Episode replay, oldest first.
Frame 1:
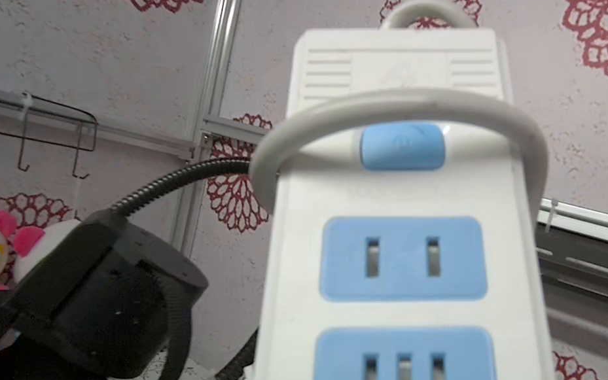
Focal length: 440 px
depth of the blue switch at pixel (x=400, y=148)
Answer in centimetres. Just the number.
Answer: 10.8
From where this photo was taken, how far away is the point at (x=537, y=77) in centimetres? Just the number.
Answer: 55.2
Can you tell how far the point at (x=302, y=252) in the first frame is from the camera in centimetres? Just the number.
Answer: 9.9
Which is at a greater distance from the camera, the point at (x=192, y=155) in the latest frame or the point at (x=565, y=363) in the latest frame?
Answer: point at (x=192, y=155) in the latest frame
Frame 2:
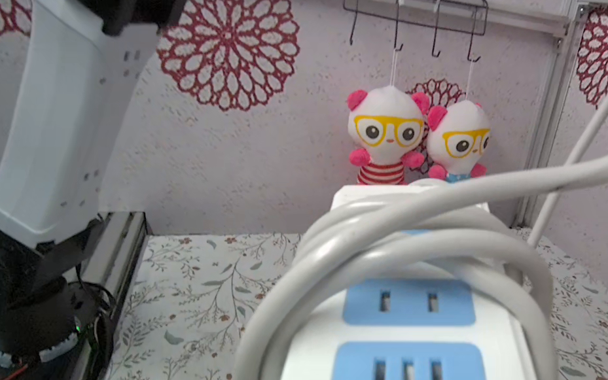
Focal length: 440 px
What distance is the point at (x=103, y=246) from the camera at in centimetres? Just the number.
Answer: 70.4
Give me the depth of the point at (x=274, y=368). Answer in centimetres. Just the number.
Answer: 10.2
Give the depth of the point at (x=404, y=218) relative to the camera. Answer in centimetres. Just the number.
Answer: 10.0
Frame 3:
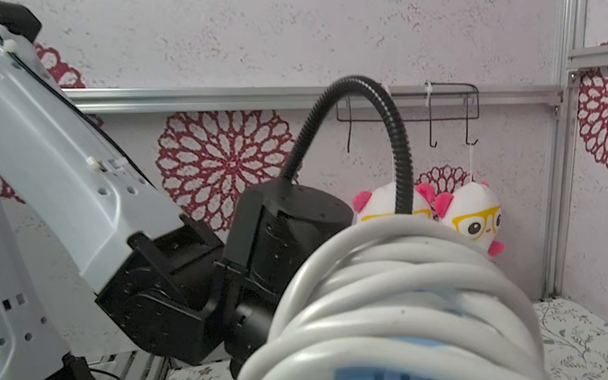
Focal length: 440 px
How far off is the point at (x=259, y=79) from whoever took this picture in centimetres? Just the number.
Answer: 73.0
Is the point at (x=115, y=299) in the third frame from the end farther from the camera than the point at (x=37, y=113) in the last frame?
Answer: No
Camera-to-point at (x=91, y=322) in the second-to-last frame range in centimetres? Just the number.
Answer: 51.3
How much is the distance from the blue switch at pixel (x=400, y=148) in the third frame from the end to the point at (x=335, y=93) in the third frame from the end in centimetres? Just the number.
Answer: 2.2
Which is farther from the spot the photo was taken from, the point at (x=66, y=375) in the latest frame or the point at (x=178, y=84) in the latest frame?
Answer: point at (x=178, y=84) in the latest frame
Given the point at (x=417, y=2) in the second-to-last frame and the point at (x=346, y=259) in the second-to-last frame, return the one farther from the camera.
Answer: point at (x=417, y=2) in the second-to-last frame
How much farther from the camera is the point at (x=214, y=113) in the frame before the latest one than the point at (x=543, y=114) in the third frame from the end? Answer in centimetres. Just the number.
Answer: 23.4
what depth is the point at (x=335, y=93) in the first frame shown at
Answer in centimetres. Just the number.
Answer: 11.7
